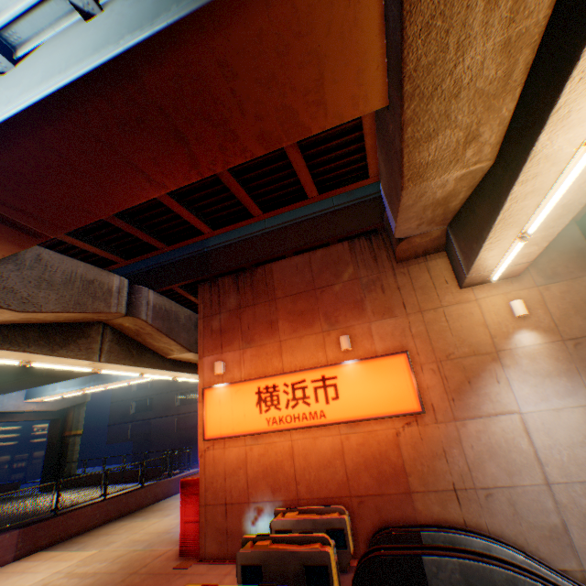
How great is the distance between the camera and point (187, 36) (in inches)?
135

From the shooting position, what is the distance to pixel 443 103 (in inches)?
146

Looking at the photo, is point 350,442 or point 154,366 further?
point 154,366

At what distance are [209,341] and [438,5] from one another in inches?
402

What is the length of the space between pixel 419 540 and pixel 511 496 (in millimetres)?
2341

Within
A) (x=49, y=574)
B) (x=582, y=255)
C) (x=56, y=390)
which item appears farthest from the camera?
(x=56, y=390)

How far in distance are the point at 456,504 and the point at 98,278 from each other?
485 inches

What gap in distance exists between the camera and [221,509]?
28.7 feet

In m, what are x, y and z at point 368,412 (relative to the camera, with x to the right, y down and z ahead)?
(2.09, 3.30, 8.10)

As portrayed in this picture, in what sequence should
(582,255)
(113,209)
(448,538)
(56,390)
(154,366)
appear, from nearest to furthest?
(113,209) → (448,538) → (582,255) → (154,366) → (56,390)

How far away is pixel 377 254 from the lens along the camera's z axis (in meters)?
9.73

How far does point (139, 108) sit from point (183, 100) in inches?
25.0

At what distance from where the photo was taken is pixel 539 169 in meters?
4.16

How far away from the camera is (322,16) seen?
342 centimetres

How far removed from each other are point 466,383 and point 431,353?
1078 millimetres

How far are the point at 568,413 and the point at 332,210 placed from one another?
8.74 metres

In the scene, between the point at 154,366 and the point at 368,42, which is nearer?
the point at 368,42

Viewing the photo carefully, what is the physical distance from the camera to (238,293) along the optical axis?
11.1 meters

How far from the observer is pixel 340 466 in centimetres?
807

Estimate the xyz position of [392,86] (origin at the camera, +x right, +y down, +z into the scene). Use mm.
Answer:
(1314, -2731, 3875)

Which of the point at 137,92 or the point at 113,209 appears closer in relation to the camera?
the point at 137,92

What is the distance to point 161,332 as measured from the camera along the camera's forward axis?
12.3 meters

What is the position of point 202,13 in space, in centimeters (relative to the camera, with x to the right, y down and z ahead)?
(-100, -310, 325)
